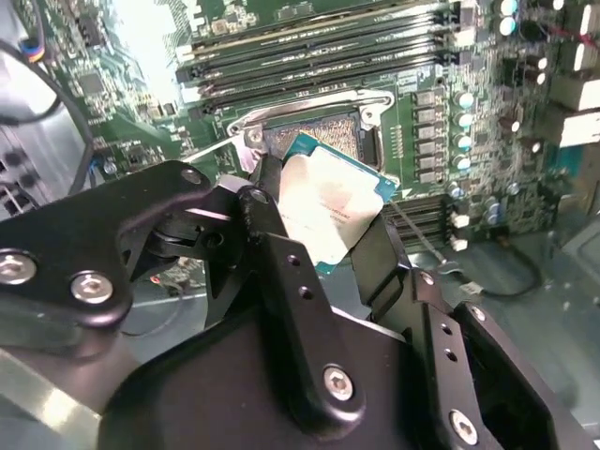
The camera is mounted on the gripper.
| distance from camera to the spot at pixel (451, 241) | 26 centimeters |
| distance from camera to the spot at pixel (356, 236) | 15 centimeters |
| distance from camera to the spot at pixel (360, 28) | 20 centimeters |
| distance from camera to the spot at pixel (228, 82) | 21 centimeters |
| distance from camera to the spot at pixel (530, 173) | 25 centimeters |
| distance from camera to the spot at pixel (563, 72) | 21 centimeters |
